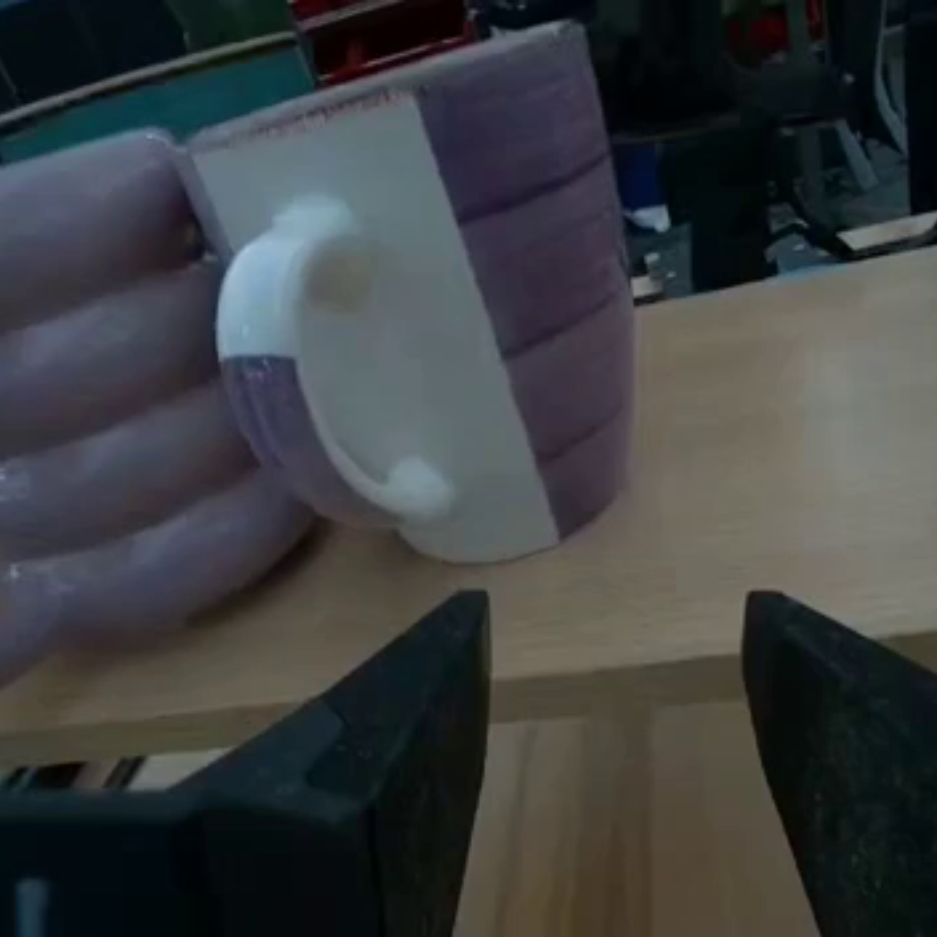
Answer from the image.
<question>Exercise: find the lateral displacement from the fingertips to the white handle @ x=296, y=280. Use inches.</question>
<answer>2.0 inches left</answer>
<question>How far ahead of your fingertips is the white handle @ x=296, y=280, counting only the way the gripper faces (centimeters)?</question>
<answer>roughly 4.1 centimeters</answer>
